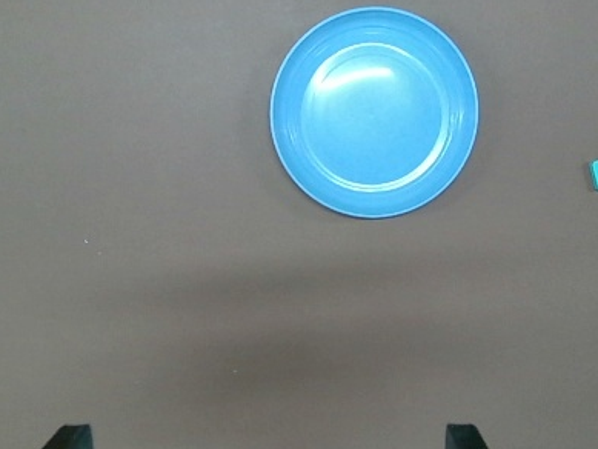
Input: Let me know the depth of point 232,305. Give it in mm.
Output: About 611 mm.
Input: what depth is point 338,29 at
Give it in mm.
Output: About 558 mm.
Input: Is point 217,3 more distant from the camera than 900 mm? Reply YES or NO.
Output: NO.
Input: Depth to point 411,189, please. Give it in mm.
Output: About 579 mm.
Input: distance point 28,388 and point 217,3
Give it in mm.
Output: About 436 mm.
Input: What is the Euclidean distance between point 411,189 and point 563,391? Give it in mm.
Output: About 275 mm.
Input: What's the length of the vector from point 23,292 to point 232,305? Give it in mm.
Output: About 213 mm.
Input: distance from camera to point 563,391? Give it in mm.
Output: About 627 mm.
